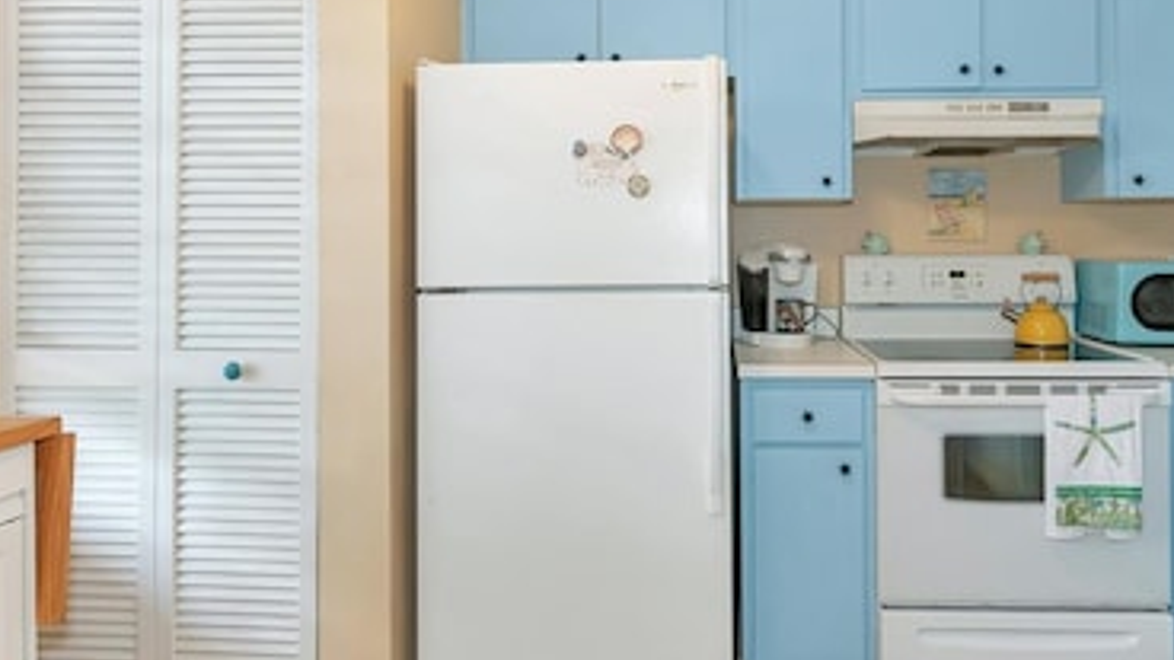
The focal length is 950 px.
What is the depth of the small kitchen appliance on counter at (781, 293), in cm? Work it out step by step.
Edges: (780, 244), (780, 341)
Actual size ≈ 31.6 cm
Apparent size = 341 - 244 = 97 px
Distance = focal length × actual size / apparent size = 950 × 31.6 / 97 = 309.5 cm
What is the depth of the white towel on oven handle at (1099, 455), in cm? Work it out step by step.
Edges: (1093, 392), (1093, 535)
Actual size ≈ 37.5 cm
Apparent size = 535 - 392 = 143 px
Distance = focal length × actual size / apparent size = 950 × 37.5 / 143 = 249.1 cm
